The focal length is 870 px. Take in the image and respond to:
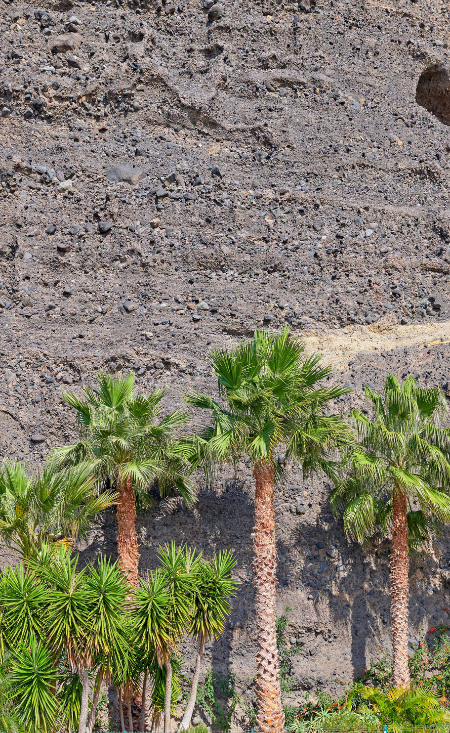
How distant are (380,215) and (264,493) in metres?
11.1

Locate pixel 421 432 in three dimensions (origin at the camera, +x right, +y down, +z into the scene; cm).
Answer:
(401, 134, 1774)

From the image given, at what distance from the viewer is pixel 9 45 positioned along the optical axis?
26175 millimetres

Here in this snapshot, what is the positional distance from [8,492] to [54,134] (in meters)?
12.8

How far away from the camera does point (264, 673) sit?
1618 centimetres

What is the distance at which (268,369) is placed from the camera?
17.1 m

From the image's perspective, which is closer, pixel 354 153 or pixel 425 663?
pixel 425 663

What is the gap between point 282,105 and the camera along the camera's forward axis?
1033 inches

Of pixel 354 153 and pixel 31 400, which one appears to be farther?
pixel 354 153

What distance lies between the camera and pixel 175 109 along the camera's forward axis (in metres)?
26.0

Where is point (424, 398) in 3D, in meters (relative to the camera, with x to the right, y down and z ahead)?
(4.20, 0.67, 18.29)

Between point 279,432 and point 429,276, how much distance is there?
32.7 ft

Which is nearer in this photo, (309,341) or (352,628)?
(352,628)

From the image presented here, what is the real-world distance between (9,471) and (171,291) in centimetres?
825

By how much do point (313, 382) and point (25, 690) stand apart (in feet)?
25.6

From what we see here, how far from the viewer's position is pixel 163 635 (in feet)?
47.1

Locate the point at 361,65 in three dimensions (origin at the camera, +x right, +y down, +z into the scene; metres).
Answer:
(4.21, -9.30, 27.02)

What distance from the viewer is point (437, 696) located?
17.7m

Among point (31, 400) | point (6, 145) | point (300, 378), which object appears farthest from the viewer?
point (6, 145)

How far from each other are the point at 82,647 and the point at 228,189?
14.6 meters

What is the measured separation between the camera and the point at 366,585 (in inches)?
761

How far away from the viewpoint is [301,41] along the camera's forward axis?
27085mm

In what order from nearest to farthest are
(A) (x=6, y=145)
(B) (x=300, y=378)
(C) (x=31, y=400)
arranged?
(B) (x=300, y=378)
(C) (x=31, y=400)
(A) (x=6, y=145)
